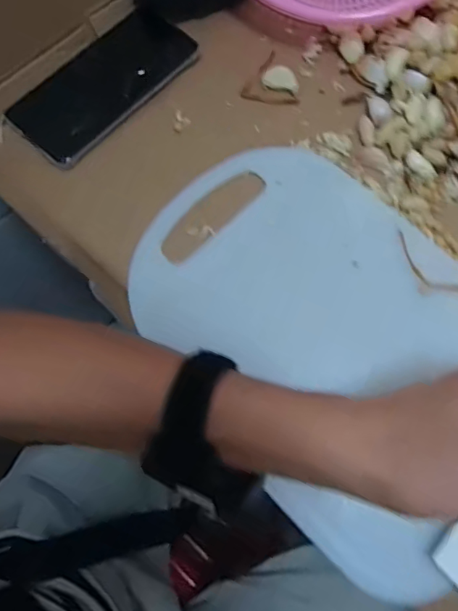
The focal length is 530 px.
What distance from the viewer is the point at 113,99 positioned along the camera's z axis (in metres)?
0.45

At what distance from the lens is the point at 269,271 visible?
406 mm

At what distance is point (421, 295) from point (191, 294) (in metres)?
0.17

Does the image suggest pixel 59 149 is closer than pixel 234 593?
Yes

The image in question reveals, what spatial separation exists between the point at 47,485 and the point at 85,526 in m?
0.05

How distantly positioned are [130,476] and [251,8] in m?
0.48

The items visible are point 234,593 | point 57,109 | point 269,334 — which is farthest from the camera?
point 234,593

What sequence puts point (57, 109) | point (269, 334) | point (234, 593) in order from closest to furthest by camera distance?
point (269, 334), point (57, 109), point (234, 593)

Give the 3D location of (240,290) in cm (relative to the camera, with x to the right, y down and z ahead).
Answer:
(0.9, -1.3, 40.4)

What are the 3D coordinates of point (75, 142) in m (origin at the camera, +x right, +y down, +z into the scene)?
(-0.127, -0.136, 0.435)

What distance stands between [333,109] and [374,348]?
209mm

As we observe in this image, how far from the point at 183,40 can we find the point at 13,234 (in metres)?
0.34

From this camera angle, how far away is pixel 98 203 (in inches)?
17.26

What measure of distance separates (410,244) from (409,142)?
94 millimetres

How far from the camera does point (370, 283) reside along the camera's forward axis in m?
0.40

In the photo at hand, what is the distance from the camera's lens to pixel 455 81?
41.5cm

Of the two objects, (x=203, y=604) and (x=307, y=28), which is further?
(x=203, y=604)

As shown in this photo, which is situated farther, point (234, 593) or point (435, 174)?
point (234, 593)

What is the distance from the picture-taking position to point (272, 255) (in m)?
0.41

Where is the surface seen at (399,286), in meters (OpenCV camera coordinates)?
(0.130, -0.015, 0.395)

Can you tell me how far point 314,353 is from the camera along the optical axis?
1.301 feet

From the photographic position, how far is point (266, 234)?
1.354ft

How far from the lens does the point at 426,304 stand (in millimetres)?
392
